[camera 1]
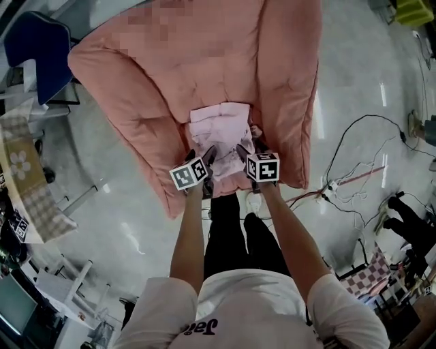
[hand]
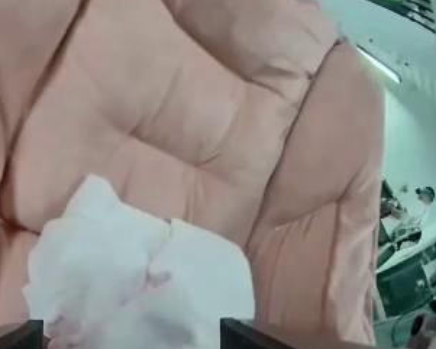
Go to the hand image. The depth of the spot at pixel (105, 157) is 20 centimeters.
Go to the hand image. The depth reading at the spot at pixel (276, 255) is 32 centimeters.
